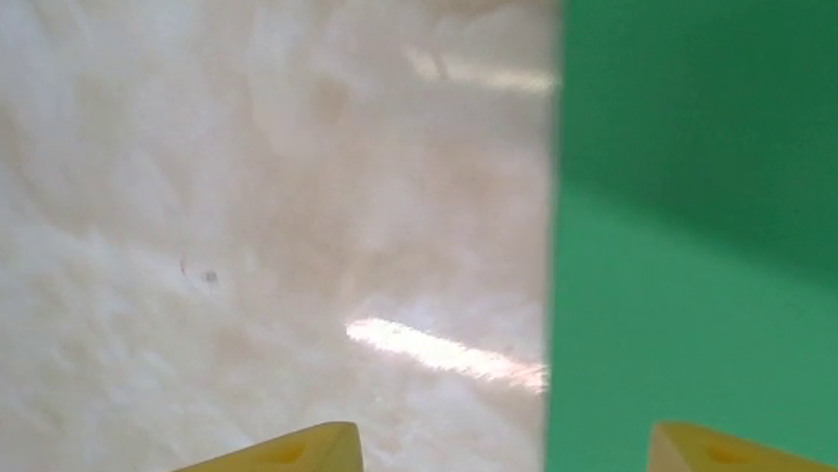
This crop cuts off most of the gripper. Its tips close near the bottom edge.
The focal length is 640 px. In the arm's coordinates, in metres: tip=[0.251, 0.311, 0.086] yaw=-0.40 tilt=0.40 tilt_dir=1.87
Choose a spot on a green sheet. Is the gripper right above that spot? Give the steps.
Green sheet: at (793, 96)
Where the gripper would land: (584, 299)
Offset right in the picture ≈ 0.048 m
Offset up in the picture ≈ 0.053 m
Picture right, in the arm's axes = (cos(yaw), sin(yaw)) = (cos(-0.40), sin(-0.40)) = (0.921, -0.389)
Picture up, in the arm's axes = (-sin(yaw), cos(yaw)) = (0.389, 0.921)
Move = offset right * picture right + offset up * picture up = 0.048 * (0.921, -0.389) + 0.053 * (0.389, 0.921) = (0.065, 0.030) m
Goal = tip + move = (0.251, 0.311) + (0.065, 0.030) = (0.316, 0.341) m
Length of the move = sqrt(0.065^2 + 0.030^2) = 0.072 m
Lined up (within 0.02 m)? 0.072 >= 0.02, so no
